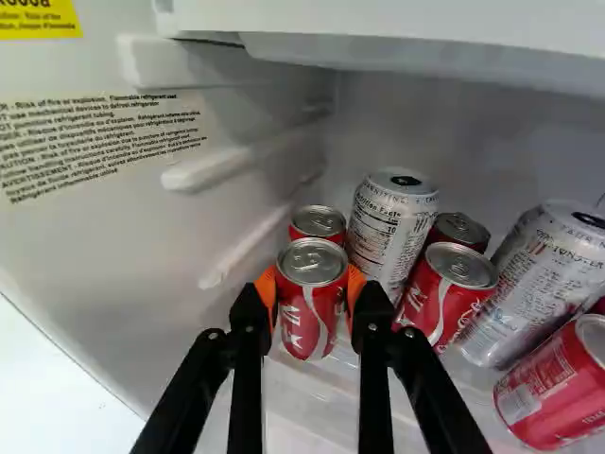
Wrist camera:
(1) In this picture, how far from the camera is the spot at (354, 248)?
Solution: 0.188 m, roughly.
(2) In this picture, how far from the camera is the spot at (470, 297)?
Solution: 0.165 m, roughly.
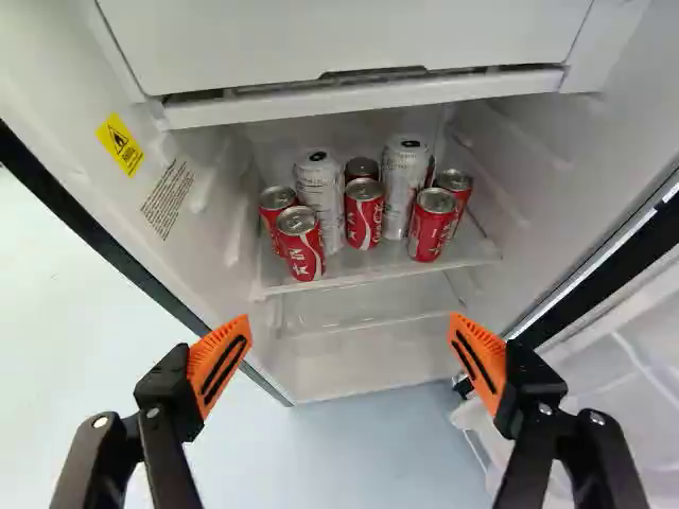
(3) In this picture, how far from the camera is the already opened fridge at pixel (361, 48)?
Solution: 0.176 m, roughly.
(4) In this picture, how far from the camera is the spot at (199, 302)?
Solution: 0.242 m, roughly.
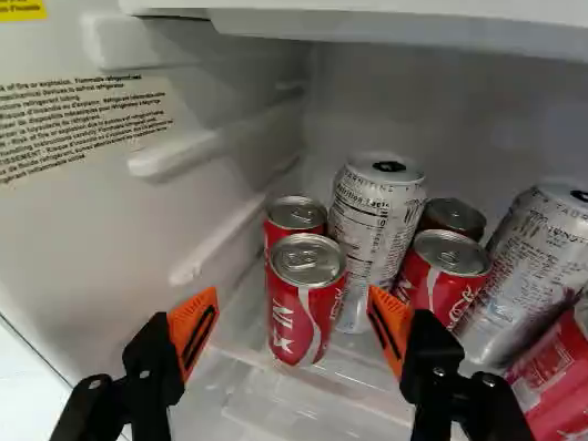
(5) In this picture, how far from the camera is the small red can at pixel (303, 317)?
Solution: 0.174 m, roughly.
(6) In this picture, how far from the camera is the ribbed side wall at pixel (61, 190)?
Solution: 0.111 m, roughly.
